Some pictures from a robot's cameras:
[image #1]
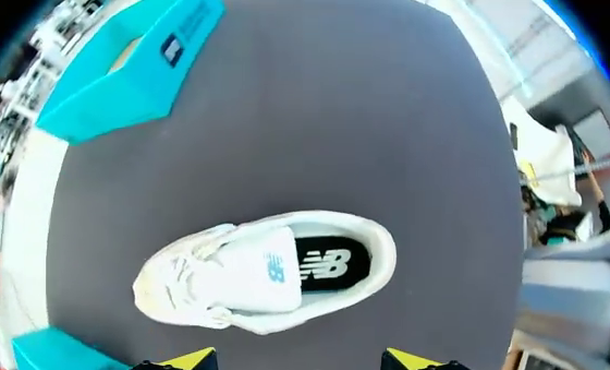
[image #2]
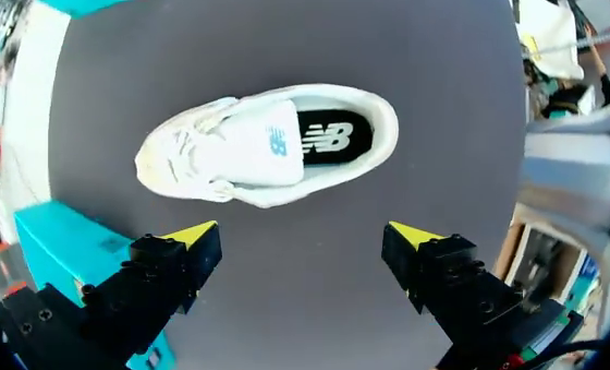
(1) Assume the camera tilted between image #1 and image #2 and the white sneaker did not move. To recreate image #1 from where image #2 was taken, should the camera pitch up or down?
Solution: Up.
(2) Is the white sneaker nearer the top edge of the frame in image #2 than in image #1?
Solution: Yes.
